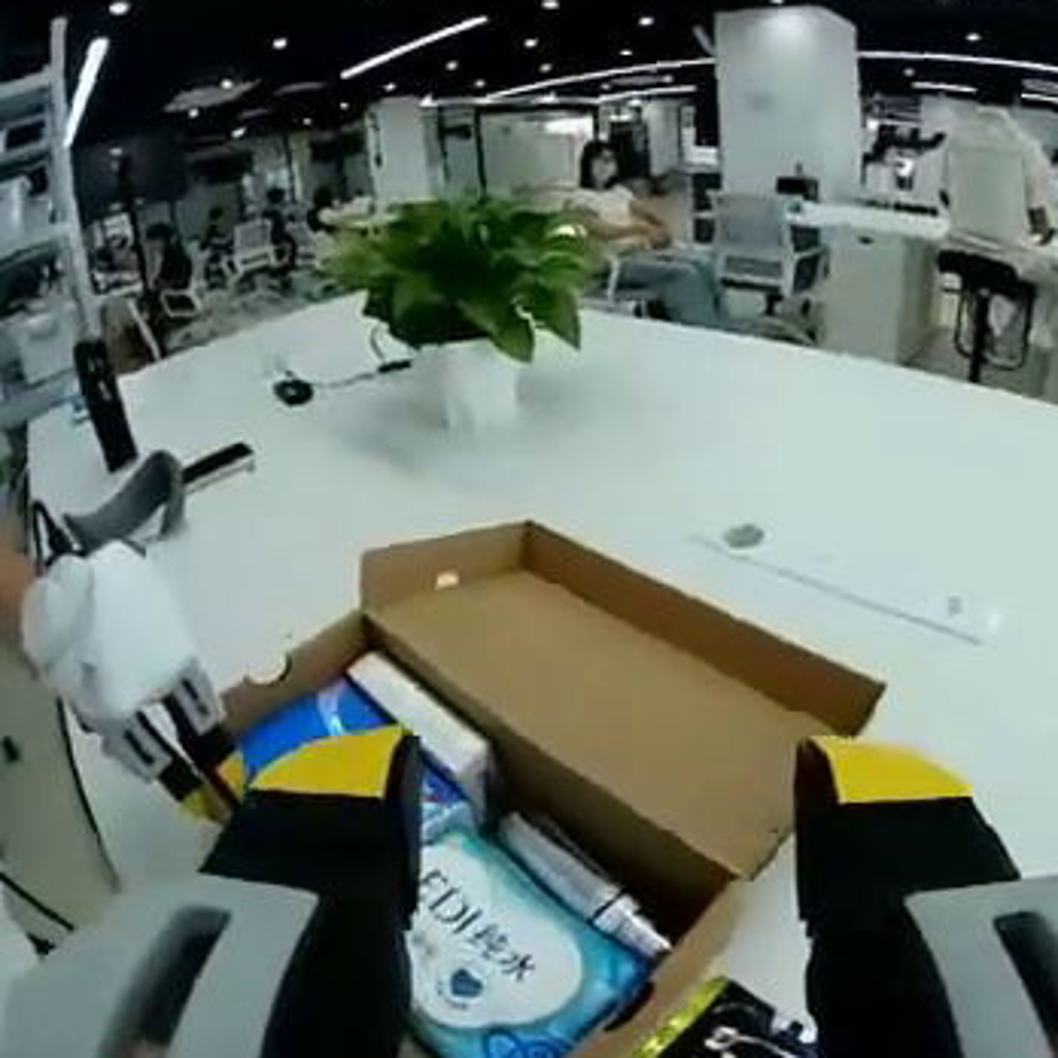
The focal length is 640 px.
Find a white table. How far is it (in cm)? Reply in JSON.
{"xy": [1023, 506], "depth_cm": 59.0}
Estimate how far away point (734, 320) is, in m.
3.40
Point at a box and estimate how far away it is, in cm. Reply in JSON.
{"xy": [673, 764], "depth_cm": 30.0}
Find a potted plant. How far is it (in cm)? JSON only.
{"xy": [466, 293], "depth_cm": 75.9}
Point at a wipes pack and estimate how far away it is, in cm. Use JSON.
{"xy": [490, 931], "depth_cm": 22.6}
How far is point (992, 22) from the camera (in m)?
3.67
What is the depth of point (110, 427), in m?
0.81
